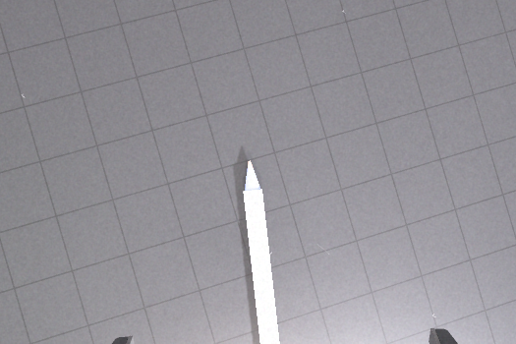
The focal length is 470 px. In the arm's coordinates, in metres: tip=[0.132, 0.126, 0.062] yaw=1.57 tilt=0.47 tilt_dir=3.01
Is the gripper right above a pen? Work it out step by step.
Pen: pixel (260, 259)
Spot straight below the gripper: (267, 265)
Error right in the image ~ -0.003 m
Error up in the image ~ 0.004 m
Image right, in the arm's axes = (cos(yaw), sin(yaw)) = (cos(1.57), sin(1.57)) = (0.001, 1.000)
Image up, in the arm's axes = (-sin(yaw), cos(yaw)) = (-1.000, 0.001)
Move = error right * image right + error up * image up = -0.003 * (0.001, 1.000) + 0.004 * (-1.000, 0.001) = (-0.004, -0.003) m
Target = tip + move = (0.132, 0.126) + (-0.004, -0.003) = (0.128, 0.123) m
Distance to move = sqrt((-0.004)**2 + (-0.003)**2) = 0.005 m
Lined up (within 0.02 m)? 0.005 < 0.02, so yes
